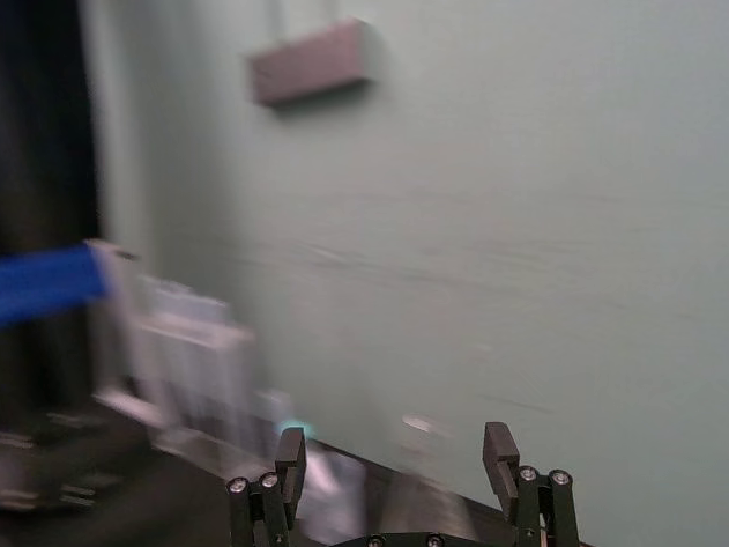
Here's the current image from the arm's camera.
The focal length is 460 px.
From this vantage point, how far off is the spot at (x=577, y=30)?
402 mm.
The spot at (x=119, y=416) or the spot at (x=332, y=273): which one is nearer the camera?
The spot at (x=119, y=416).
Now determine: the spot at (x=284, y=91) or the spot at (x=486, y=381), which is farther from the camera?
The spot at (x=284, y=91).
What distance is the spot at (x=700, y=133) from the camera at?
363 mm.
Depth to the spot at (x=535, y=362), please.
488 mm.
